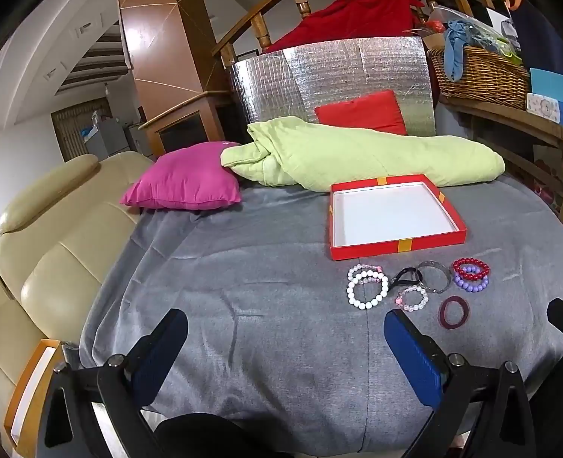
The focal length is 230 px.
- the point at (338, 324) camera range: 29.3 cm
- direct distance the point at (471, 254)–the point at (110, 106): 539.3 cm
- depth order the point at (111, 278) vs the point at (110, 106) - farther: the point at (110, 106)
- farther from viewpoint the point at (201, 165) vs the point at (471, 254): the point at (201, 165)
- depth at the point at (156, 194): 63.6 cm
